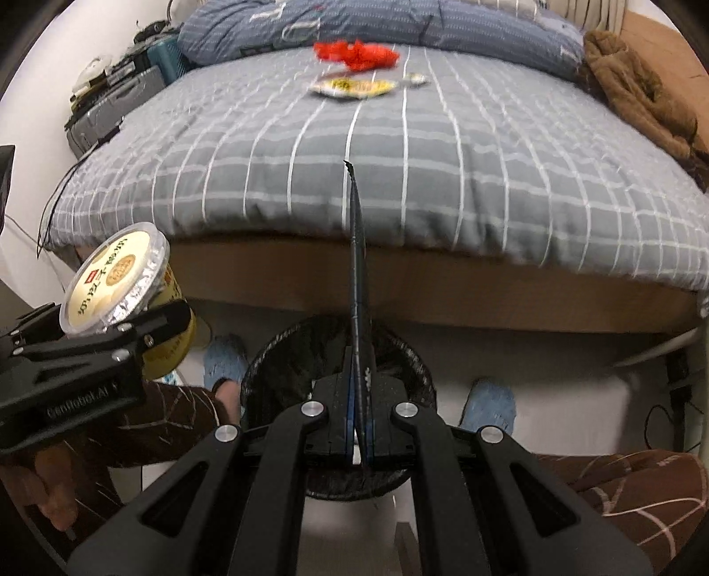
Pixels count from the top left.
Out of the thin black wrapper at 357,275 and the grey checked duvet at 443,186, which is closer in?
thin black wrapper
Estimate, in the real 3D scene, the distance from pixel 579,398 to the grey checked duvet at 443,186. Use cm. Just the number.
72.0
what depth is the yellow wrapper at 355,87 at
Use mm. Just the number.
302
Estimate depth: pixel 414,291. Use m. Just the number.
0.338
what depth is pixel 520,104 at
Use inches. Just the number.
12.1
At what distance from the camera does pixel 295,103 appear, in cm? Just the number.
29.6
